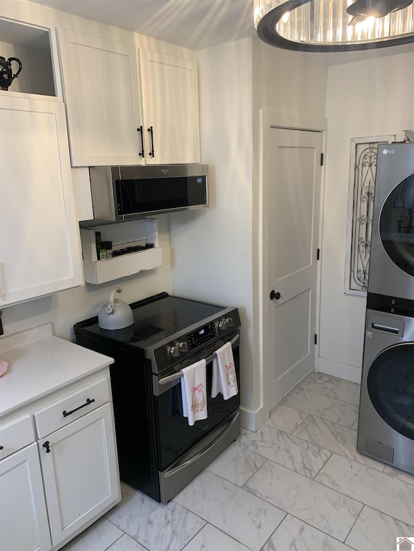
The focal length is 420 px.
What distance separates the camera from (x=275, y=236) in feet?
8.92

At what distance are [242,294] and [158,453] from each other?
103 cm

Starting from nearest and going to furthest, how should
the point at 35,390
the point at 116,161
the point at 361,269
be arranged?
the point at 35,390
the point at 116,161
the point at 361,269

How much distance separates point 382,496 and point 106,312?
1.76 meters

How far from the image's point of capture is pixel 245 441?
271 centimetres

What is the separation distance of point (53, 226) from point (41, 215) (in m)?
0.08

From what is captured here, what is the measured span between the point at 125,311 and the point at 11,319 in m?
0.58

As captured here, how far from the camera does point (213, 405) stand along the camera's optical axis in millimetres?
2430

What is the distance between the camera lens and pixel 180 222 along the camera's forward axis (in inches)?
112

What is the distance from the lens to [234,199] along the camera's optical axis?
2.53 metres

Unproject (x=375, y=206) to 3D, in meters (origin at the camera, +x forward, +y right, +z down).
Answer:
(2.19, 0.87, -0.36)

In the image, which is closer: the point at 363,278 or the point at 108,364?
the point at 108,364

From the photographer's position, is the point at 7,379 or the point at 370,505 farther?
the point at 370,505

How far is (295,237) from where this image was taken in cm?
296

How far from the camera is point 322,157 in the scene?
3.13 m

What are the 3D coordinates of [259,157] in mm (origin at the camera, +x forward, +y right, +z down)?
(2459, 306, -684)

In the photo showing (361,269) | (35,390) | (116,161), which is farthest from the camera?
(361,269)

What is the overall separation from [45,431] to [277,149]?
1.99m

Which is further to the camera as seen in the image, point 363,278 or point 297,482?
point 363,278

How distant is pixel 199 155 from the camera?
2.59 m

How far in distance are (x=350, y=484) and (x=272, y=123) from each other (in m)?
2.09

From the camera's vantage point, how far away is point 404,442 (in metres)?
2.33

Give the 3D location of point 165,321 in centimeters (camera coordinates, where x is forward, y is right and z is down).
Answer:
(246, -24, 27)
